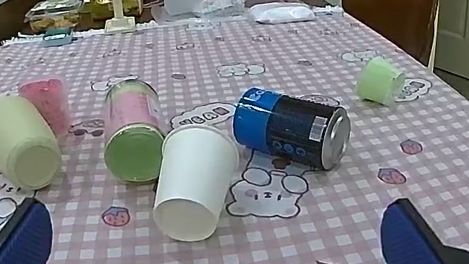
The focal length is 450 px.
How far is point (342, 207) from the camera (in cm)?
39.0
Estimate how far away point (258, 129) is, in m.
0.462
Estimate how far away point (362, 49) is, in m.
0.794
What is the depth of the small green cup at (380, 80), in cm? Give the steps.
Real size ≈ 5.8 cm
Endpoints: (370, 101), (390, 62)
Size in the image = sqrt((390 - 370)^2 + (101 - 62)^2) = 44 px
Distance from the camera = focal length * real size / size in the image = 450 * 5.8 / 44 = 59.3 cm
